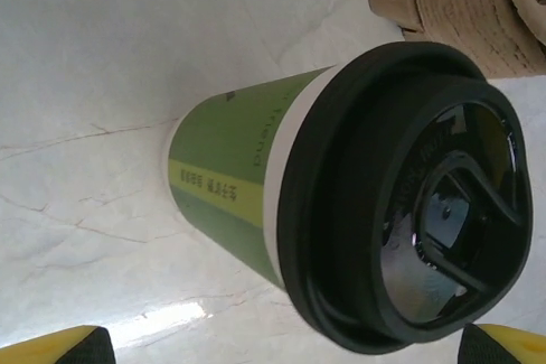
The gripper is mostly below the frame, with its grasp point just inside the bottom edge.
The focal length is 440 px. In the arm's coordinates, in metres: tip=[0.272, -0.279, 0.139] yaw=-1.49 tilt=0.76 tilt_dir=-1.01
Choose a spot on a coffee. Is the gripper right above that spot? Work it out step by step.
Coffee: pixel (378, 192)
Going straight down, the gripper lands at: (100, 239)
Offset right in the image ≈ 0.020 m
Offset up in the image ≈ 0.032 m
Image right, in the arm's axes = (cos(yaw), sin(yaw)) = (cos(-1.49), sin(-1.49)) = (0.081, -0.997)
Image up, in the arm's axes = (-sin(yaw), cos(yaw)) = (0.997, 0.081)
Move = offset right · image right + offset up · image up = 0.020 · (0.081, -0.997) + 0.032 · (0.997, 0.081) = (0.034, -0.017) m
New position = tip + move = (0.272, -0.279) + (0.034, -0.017) = (0.306, -0.296) m
Length of the move = √(0.034² + (-0.017)²) = 0.038 m
Lined up (within 0.02 m)? 0.038 ≥ 0.02, so no
